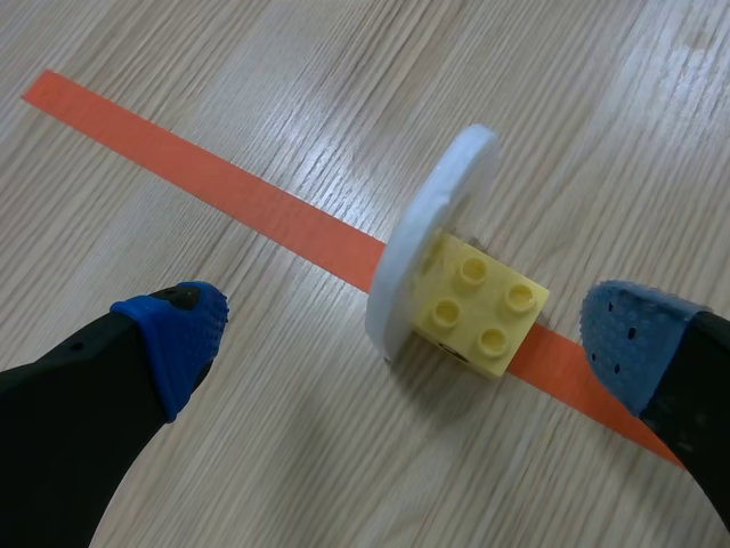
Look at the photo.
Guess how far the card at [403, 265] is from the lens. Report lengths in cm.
9.5 cm
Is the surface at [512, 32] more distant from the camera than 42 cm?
no
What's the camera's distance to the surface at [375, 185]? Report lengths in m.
0.184 m
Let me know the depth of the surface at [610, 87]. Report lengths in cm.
17.8 cm
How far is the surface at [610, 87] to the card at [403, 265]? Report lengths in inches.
5.6 in
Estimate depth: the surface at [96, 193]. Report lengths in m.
0.207 m
